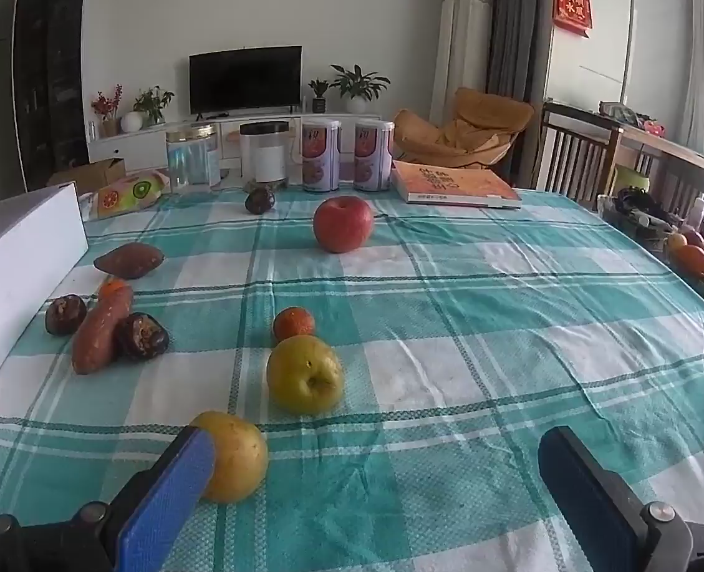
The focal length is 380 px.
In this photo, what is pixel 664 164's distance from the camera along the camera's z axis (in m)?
2.301

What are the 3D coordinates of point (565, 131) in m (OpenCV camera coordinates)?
(1.256, -0.958, 1.922)

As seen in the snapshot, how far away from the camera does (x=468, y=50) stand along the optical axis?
231.3 centimetres

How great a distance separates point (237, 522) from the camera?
0.167 meters

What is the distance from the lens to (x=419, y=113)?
285.9 centimetres

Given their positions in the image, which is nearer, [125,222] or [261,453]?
[261,453]

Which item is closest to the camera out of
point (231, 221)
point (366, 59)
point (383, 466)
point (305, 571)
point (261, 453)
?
point (305, 571)

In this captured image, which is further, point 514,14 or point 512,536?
point 514,14

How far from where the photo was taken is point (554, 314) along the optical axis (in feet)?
1.130

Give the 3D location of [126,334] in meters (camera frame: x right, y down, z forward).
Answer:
(-0.177, 0.034, 0.262)

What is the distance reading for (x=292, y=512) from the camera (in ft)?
0.577

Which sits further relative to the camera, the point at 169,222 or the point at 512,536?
the point at 169,222

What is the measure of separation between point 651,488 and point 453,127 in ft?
7.762

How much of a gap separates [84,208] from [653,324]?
0.848 metres

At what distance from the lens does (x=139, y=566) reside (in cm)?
5.4

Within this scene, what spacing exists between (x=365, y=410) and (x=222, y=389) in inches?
3.97

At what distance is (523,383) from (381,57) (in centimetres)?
299.8

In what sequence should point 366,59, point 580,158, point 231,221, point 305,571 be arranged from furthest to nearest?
point 366,59 > point 580,158 > point 231,221 > point 305,571

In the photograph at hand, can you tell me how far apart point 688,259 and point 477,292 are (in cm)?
55.9

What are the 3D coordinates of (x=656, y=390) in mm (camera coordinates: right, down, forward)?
(264, 86, 247)

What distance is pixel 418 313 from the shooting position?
1.119 ft

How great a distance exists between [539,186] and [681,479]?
8.135 ft

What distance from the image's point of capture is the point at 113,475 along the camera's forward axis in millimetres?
181
